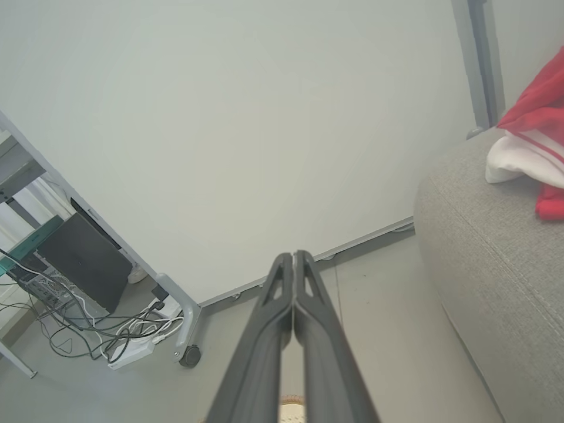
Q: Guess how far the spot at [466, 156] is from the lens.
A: 15.6 inches
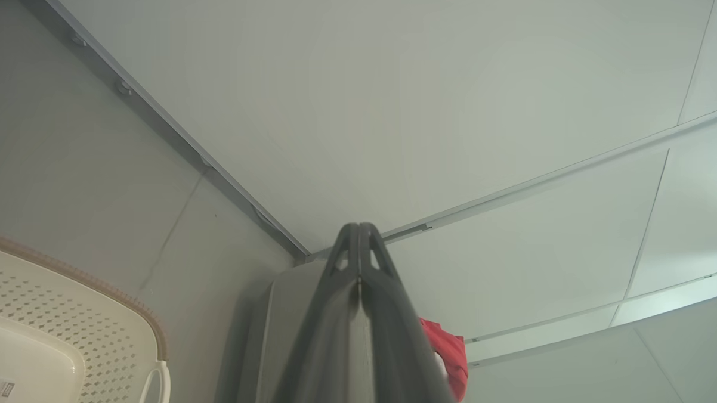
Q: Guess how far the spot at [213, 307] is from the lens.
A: 26.3 inches
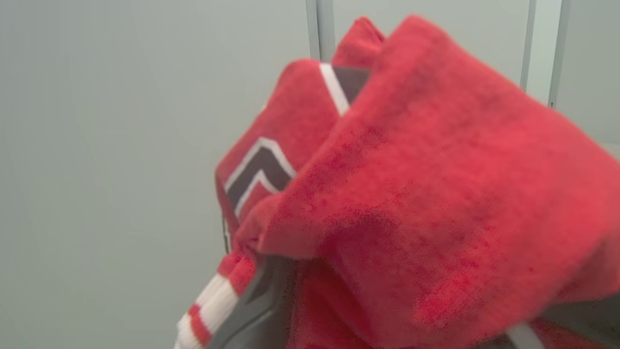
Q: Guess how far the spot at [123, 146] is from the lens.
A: 25.4 inches
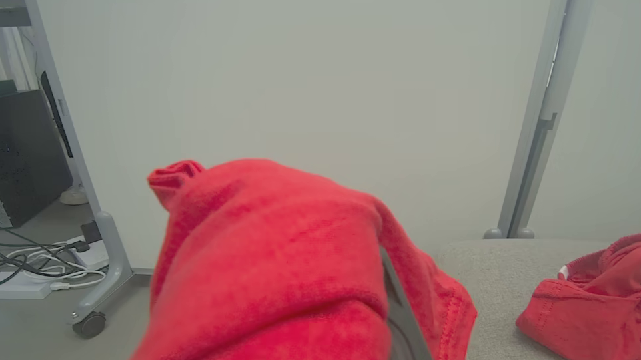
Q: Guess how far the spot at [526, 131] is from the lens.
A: 26.0 inches
